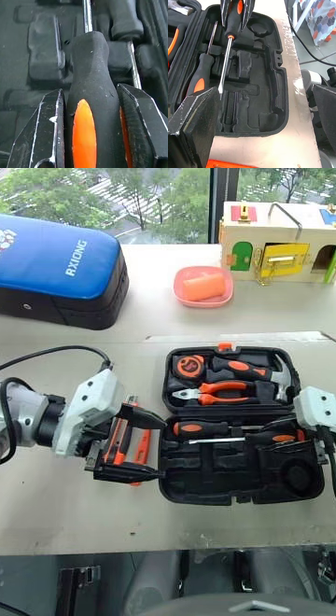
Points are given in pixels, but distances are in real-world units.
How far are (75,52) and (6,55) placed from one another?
2.30 inches

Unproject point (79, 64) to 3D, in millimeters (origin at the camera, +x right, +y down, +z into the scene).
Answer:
(-2, -9, 97)

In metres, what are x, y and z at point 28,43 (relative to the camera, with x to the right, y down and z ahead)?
(-0.035, -0.025, 0.129)

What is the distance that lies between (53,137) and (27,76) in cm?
7.5

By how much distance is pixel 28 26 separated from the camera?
0.148 meters

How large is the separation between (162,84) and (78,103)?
0.066m

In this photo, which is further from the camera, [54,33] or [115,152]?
[54,33]

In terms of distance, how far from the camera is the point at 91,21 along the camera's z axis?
0.473 ft

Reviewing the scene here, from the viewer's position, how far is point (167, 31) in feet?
0.436

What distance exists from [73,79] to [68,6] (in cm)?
8.6

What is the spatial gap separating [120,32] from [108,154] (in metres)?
0.087

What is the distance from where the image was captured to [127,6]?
0.141m

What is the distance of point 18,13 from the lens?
0.152 meters

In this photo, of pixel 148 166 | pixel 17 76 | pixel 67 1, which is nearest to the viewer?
pixel 148 166

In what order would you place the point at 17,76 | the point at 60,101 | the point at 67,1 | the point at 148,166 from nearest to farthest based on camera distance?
the point at 148,166 → the point at 60,101 → the point at 17,76 → the point at 67,1

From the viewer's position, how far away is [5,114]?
0.118 m

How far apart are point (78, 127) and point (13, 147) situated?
23mm

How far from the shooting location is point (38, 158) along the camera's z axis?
58 millimetres

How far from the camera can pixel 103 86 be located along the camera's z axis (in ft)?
0.276

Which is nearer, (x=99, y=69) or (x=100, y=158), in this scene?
(x=100, y=158)

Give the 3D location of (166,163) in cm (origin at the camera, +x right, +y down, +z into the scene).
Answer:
(2.1, 2.1, 5.8)

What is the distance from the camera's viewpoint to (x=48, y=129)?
68 millimetres

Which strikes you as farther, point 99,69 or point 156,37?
point 156,37
